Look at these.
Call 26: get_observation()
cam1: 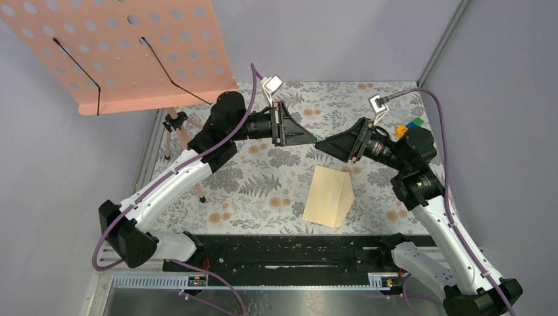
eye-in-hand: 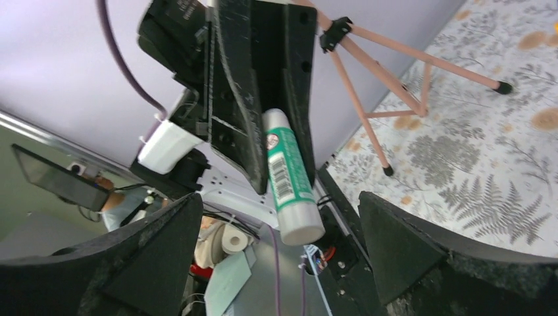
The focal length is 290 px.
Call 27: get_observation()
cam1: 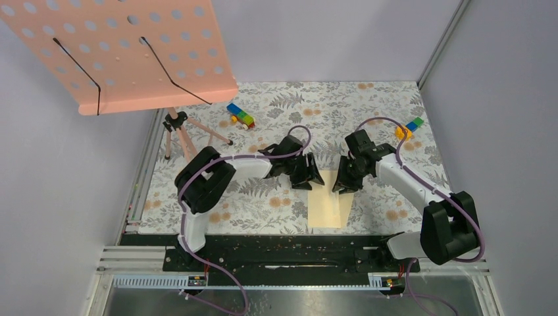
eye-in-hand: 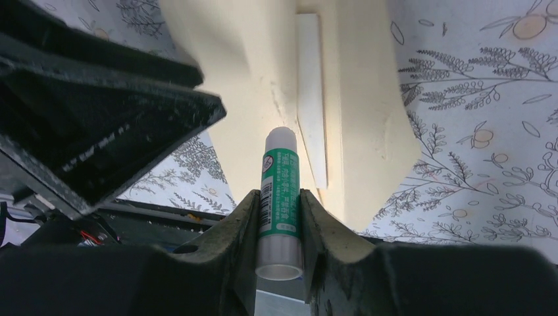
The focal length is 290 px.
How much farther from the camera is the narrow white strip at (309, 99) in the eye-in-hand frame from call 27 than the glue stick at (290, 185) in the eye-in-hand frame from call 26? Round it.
2 inches
